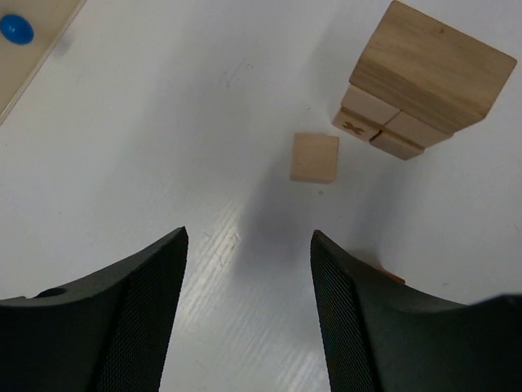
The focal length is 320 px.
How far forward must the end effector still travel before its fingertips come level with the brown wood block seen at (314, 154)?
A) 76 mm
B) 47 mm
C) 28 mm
A
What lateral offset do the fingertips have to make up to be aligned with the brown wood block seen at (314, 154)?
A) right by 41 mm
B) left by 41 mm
A
